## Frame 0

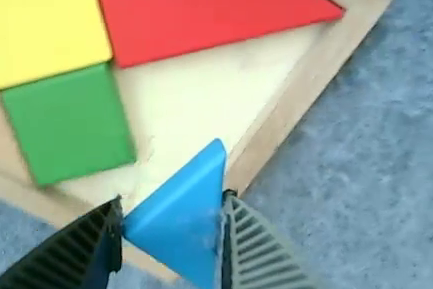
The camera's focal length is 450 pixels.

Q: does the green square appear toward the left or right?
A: left
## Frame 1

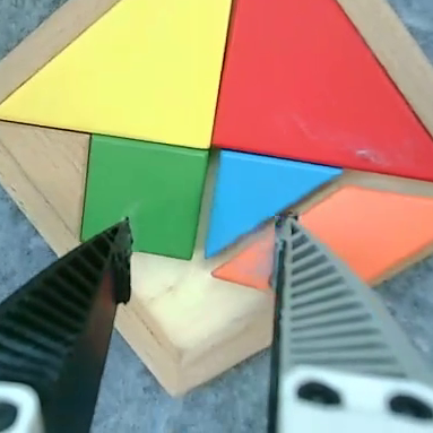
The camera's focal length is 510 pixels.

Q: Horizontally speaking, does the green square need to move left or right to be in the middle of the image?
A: right
